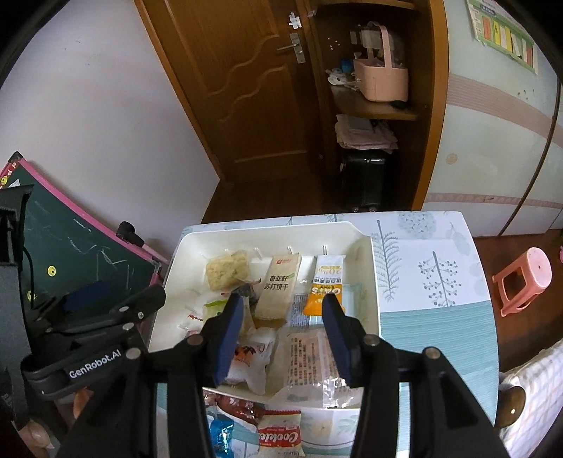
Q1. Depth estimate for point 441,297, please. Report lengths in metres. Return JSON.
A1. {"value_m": 0.272}

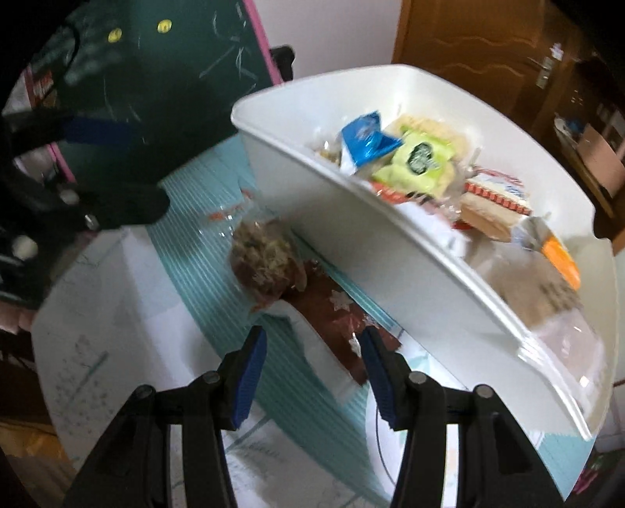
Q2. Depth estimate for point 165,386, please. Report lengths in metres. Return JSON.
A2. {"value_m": 0.125}

